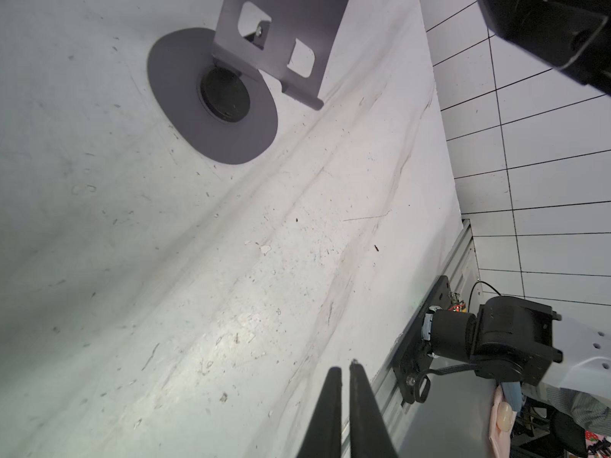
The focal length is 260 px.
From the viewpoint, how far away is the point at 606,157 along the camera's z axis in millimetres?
355

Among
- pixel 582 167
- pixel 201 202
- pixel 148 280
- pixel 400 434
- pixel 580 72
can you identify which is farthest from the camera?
pixel 582 167

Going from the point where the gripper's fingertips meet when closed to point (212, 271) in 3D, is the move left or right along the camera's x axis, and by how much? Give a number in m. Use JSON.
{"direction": "left", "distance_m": 0.071}

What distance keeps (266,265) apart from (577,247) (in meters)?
0.574

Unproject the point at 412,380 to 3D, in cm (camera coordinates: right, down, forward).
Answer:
(13.8, 18.2, 31.5)

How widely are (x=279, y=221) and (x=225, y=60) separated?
0.111m

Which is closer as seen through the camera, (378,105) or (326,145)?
(326,145)

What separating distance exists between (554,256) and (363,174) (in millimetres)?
460

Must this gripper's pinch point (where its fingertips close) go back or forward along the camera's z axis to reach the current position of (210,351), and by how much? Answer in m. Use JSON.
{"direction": "forward", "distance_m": 0.078}

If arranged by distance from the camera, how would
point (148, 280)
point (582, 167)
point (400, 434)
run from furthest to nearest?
point (582, 167), point (400, 434), point (148, 280)

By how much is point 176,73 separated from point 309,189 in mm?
120

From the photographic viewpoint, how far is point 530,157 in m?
0.424

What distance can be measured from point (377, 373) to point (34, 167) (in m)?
0.314

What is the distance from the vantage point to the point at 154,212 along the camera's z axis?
0.157 m

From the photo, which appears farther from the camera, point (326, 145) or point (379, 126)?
point (379, 126)

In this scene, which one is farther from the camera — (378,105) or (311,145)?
(378,105)

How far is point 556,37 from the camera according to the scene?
0.361 ft

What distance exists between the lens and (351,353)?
0.261 meters

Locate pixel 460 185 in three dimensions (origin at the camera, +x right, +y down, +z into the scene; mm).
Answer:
(339, -89, 526)

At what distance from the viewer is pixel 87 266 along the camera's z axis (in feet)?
0.453

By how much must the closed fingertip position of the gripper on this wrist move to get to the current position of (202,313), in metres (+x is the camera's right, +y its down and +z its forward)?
(-0.075, -0.001, 0.076)

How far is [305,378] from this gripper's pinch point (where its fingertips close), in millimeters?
145

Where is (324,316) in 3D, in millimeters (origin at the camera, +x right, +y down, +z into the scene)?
(19, 77, 239)

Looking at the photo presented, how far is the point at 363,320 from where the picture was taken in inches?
10.92

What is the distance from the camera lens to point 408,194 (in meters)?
0.362

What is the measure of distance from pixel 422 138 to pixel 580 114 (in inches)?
9.87

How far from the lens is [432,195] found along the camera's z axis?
42.3 centimetres
